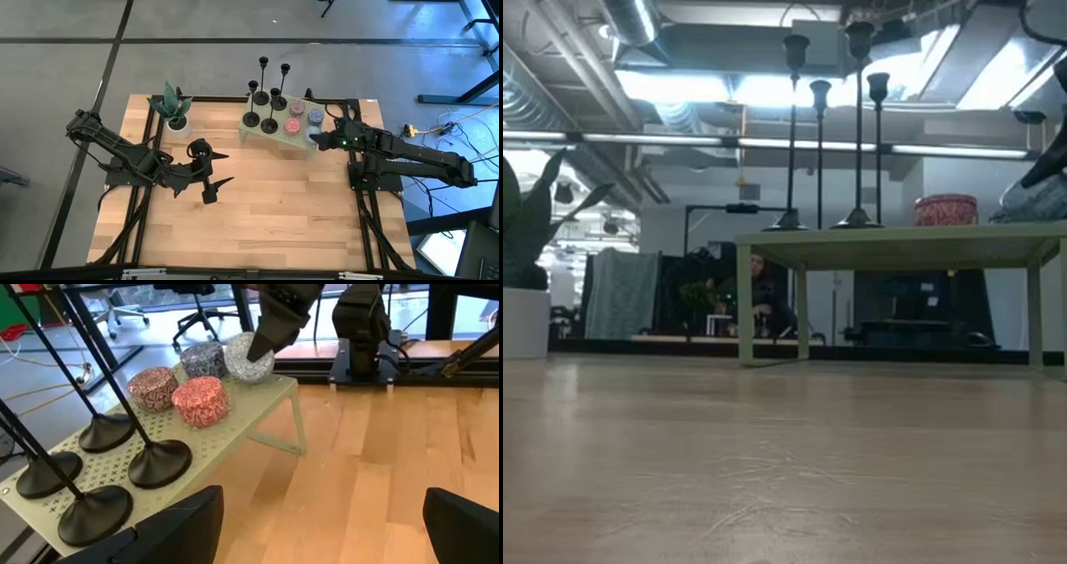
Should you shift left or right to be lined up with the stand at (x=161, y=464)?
That's left.
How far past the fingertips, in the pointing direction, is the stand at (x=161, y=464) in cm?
22.7 cm more.
